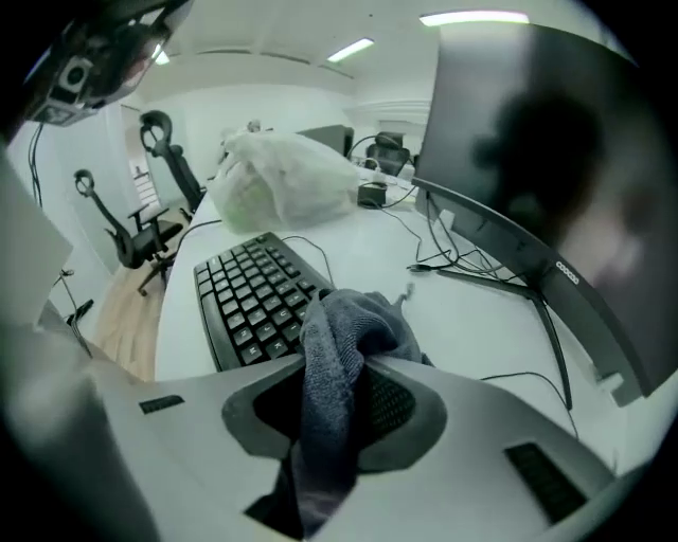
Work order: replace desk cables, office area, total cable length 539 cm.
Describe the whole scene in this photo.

A gripper is holding a bunched dark cloth over a white desk in a bright office. A black keyboard, a filled pale plastic bag, loose cables and a curved monitor are on the desk. Black office chairs stand in the background under ceiling lights.

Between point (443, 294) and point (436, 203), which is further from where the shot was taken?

Point (436, 203).

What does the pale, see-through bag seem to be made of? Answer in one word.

Plastic

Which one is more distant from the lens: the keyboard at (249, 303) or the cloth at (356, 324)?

The keyboard.

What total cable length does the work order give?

The work order gives a total cable length of 539 cm.

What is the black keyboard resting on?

The white desk

